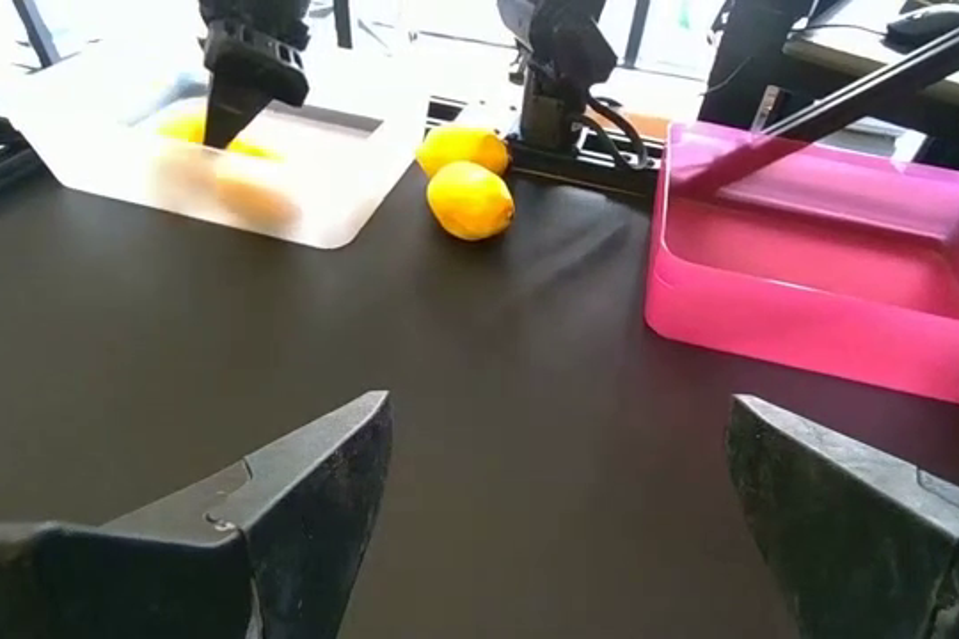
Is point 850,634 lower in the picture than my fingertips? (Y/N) Y
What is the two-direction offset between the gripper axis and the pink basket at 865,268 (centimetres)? right by 27cm, down by 5cm
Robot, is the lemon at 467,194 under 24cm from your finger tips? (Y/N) N
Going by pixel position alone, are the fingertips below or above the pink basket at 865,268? below
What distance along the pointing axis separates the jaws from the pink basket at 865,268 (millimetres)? 336mm
